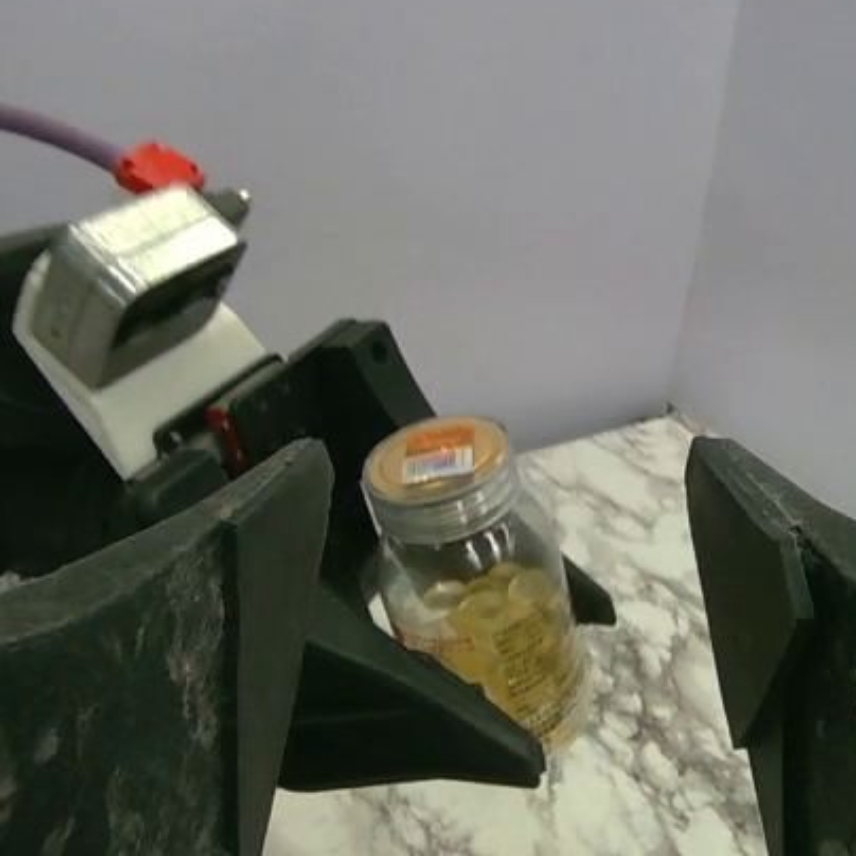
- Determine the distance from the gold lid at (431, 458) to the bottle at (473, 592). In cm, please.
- 3.5 centimetres
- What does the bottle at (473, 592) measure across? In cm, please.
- 4.7 centimetres
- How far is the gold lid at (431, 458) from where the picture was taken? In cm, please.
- 21.6 centimetres
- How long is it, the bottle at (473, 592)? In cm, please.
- 7.9 centimetres
